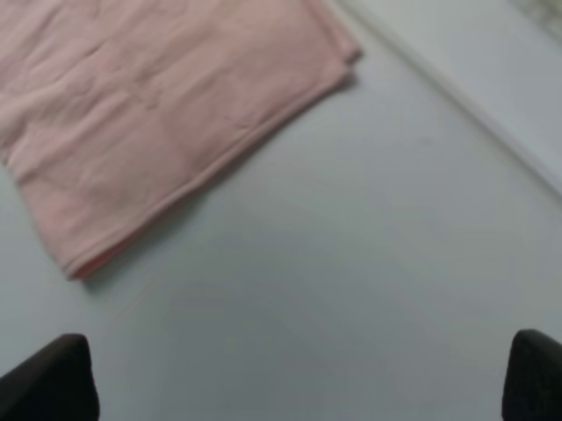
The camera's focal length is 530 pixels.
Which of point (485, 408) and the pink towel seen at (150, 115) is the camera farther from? the pink towel seen at (150, 115)
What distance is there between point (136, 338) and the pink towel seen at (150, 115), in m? 0.137 m
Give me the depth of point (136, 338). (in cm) 33.0 cm
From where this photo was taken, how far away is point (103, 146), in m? 0.340 m
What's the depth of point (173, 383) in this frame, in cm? 32.0 cm
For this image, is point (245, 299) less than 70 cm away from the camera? yes
